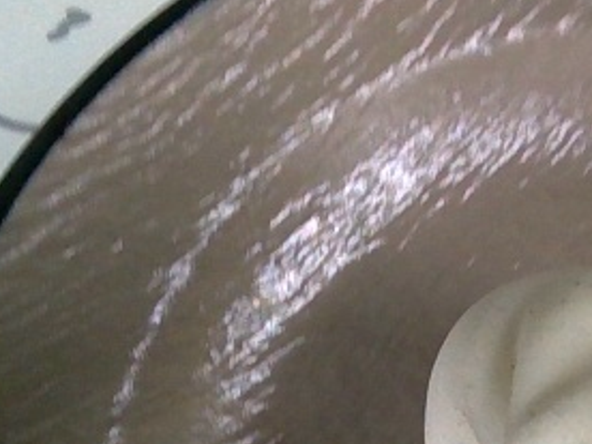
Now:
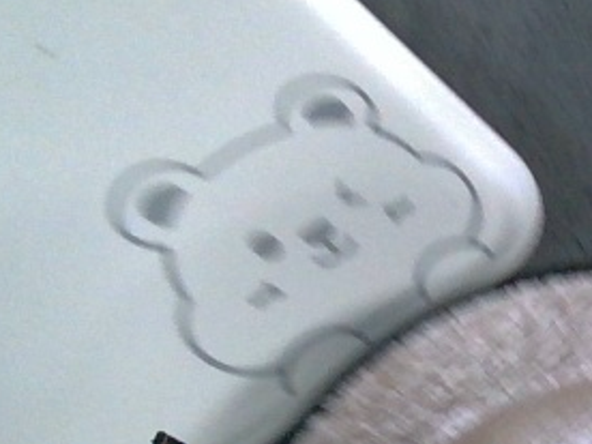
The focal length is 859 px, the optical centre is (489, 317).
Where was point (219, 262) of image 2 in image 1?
out of view
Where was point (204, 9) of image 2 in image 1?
out of view
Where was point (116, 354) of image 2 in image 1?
out of view
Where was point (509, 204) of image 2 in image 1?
out of view
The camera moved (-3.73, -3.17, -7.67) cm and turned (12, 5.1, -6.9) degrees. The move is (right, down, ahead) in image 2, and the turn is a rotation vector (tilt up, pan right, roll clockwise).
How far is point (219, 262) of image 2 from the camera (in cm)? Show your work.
Match in image 1: out of view, so can't triangulate
Depth by eye: about 27.9 cm
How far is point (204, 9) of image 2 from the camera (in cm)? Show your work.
Match in image 1: out of view, so can't triangulate
Depth by eye: about 33.6 cm
